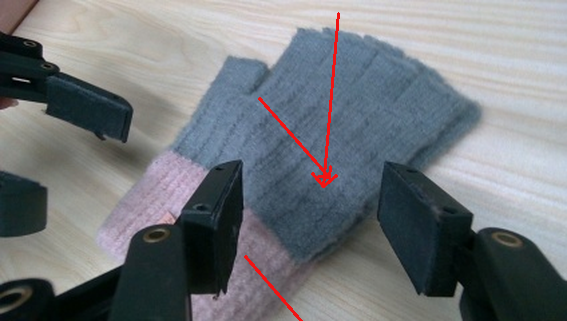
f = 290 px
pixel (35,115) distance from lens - 237 mm
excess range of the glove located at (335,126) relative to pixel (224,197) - 66 mm
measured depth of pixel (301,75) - 160 mm
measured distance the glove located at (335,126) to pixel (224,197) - 82 mm
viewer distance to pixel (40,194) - 102 mm
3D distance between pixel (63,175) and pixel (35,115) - 77 mm
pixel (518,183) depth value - 120 mm
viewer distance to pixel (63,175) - 202 mm
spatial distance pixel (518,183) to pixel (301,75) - 112 mm
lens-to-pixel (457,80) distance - 143 mm
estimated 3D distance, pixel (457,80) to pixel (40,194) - 184 mm
